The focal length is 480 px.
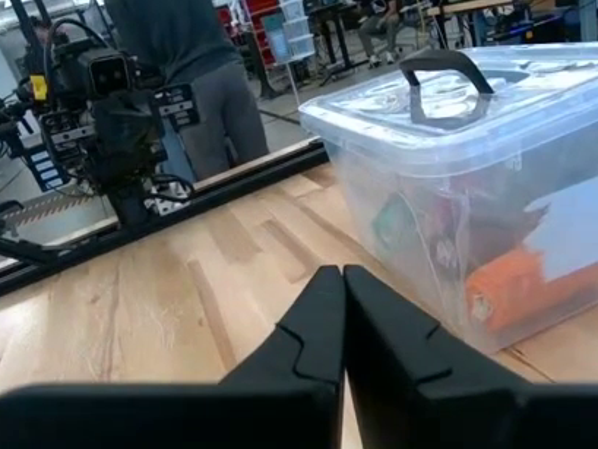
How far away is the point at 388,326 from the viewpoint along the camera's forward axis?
75mm

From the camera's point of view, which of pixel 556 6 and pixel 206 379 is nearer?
pixel 206 379

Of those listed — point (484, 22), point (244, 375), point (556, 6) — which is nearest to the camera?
point (244, 375)

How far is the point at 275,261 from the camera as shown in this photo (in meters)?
0.508

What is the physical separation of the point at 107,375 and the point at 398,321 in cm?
39.8

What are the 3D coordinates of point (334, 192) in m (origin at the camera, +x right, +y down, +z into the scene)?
(0.046, -0.043, 0.631)

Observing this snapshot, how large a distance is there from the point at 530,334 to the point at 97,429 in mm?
339

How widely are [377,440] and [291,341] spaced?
2.5 cm

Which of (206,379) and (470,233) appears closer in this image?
(470,233)

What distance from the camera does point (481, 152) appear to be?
0.244 m

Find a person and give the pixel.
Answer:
(176, 38)

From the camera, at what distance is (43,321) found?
0.538 meters

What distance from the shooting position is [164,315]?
1.560 ft

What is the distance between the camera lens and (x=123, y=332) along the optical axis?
46.9 cm

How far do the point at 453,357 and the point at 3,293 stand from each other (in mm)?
731

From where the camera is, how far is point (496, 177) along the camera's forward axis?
0.868 ft

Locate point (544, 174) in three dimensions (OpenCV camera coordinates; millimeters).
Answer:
(142, -29, 272)

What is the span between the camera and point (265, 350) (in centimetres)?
6.6
